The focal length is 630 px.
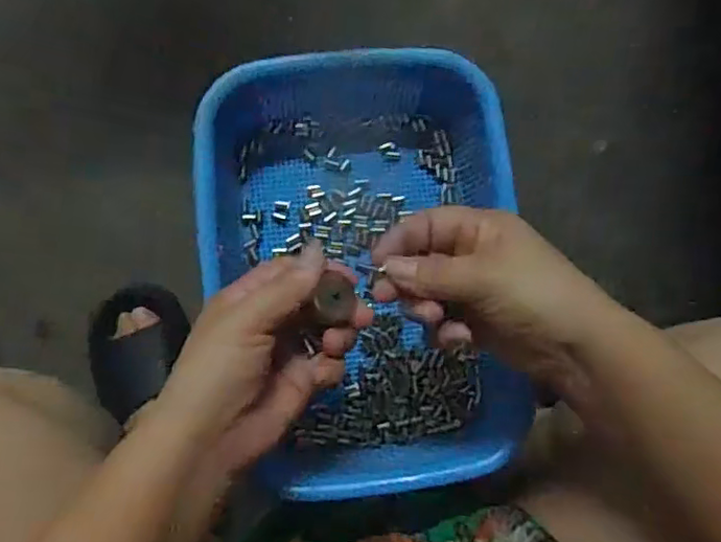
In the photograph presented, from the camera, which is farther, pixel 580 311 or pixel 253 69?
pixel 253 69

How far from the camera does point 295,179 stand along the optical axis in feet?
1.568

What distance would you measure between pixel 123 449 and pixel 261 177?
0.237 m

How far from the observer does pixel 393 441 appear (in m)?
0.466

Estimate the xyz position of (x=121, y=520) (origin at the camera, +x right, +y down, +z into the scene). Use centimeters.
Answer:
(-11.2, 11.7, 29.4)

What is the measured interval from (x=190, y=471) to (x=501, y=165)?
0.276m

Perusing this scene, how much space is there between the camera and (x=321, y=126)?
0.485m

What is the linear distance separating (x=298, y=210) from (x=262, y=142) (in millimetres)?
59

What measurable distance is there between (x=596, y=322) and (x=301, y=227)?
0.787 feet

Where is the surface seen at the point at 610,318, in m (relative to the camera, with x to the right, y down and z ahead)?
(0.122, 0.023, 0.305)

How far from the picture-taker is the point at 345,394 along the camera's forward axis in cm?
46.9

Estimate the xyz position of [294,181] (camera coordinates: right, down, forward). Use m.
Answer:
(-0.051, -0.068, 0.478)

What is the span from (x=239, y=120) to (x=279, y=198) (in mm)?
66

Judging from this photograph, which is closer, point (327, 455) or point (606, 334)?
point (606, 334)

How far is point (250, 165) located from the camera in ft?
1.562

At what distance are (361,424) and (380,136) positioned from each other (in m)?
0.220

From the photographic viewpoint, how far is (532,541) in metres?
0.417

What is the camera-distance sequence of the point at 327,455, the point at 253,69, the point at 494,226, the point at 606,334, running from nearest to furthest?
the point at 606,334
the point at 494,226
the point at 253,69
the point at 327,455

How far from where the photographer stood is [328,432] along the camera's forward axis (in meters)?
0.463

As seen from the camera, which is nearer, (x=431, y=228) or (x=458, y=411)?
(x=431, y=228)

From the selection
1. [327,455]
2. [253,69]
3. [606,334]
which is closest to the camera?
[606,334]

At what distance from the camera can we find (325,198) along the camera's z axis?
0.477m

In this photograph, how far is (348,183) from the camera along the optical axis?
0.480 metres
